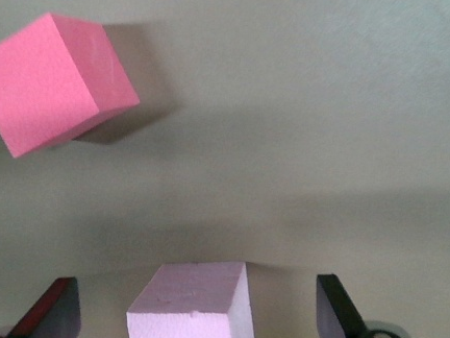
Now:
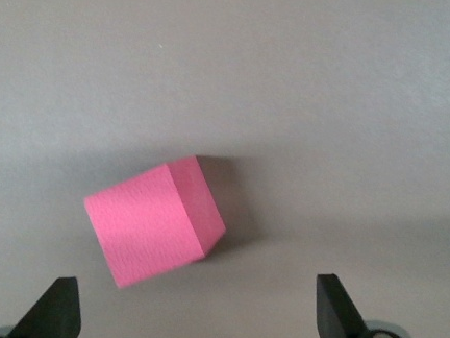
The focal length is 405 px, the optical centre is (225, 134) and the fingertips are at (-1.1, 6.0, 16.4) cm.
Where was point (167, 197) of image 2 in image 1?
[57, 54]
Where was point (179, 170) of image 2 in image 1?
[72, 28]
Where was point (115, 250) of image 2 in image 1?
[7, 118]
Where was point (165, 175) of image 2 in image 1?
[50, 27]
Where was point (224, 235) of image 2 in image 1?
[136, 107]
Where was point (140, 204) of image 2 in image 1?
[28, 64]
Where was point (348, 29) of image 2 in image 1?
out of view
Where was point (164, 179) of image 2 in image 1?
[49, 32]
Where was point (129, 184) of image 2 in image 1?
[12, 40]
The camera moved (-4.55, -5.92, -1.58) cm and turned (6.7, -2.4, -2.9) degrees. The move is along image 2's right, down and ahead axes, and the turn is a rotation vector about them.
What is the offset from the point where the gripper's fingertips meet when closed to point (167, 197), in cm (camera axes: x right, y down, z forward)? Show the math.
Same point in image 1: (57, 54)
Lens distortion: small
Corrected for the turn = (57, 54) rotated by (-6.7, 2.4, 2.9) degrees = (82, 96)
Disparity in y = 96 - 197 = -101 px
Pixels from centre = 96 - 134 = -38 px
Depth = (focal length * move down - pixels from centre * move ahead) / disparity = (405 * (-5.92) - (-38) * (-1.58)) / (-101) = (-2397.6 - 60.04) / (-101) = -2457.64 / (-101) = 24.3 cm
Right of the camera = (x - centre x) * depth / focal length = (167 - 225) * 24.3 / 405 = -3.5 cm
Down from the camera = (y - centre y) * depth / focal length = (197 - 134) * 24.3 / 405 = 3.8 cm
From the fingertips = (right, down, depth) - fingertips = (-3.5, 3.8, 24.3) - (-1.1, 6.0, 16.4) = (-2.4, -2.2, 7.9) cm
Between the fingers? no
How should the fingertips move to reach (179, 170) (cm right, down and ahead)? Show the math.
Same point in image 1: (72, 28)
Lens distortion: small
Corrected for the turn = (72, 28) rotated by (-6.7, 2.4, 2.9) degrees = (99, 72)
Disparity in y = 72 - 170 = -98 px
Pixels from centre = 72 - 134 = -62 px
Depth = (focal length * move down - pixels from centre * move ahead) / disparity = (405 * (-5.92) - (-62) * (-1.58)) / (-98) = (-2397.6 - 97.96) / (-98) = -2495.56 / (-98) = 25.5 cm
Right of the camera = (x - centre x) * depth / focal length = (179 - 225) * 25.5 / 405 = -2.9 cm
Down from the camera = (y - centre y) * depth / focal length = (170 - 134) * 25.5 / 405 = 2.3 cm
From the fingertips = (right, down, depth) - fingertips = (-2.9, 2.3, 25.5) - (-1.1, 6.0, 16.4) = (-1.8, -3.7, 9.1) cm
Between the fingers? no
